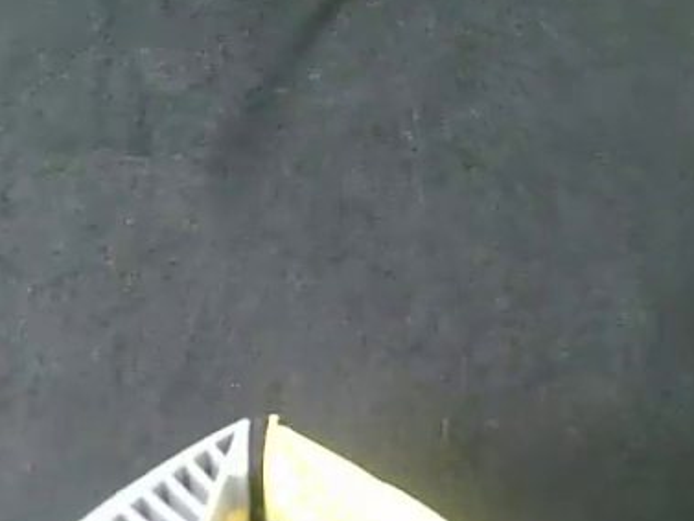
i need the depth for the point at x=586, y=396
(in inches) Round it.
around 7 inches

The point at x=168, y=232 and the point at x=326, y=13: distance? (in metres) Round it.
around 0.07 metres

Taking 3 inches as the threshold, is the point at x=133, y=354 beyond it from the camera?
yes

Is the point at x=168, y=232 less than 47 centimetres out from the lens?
yes

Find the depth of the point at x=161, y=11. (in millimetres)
around 224 millimetres

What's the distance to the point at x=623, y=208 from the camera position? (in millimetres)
around 197 millimetres

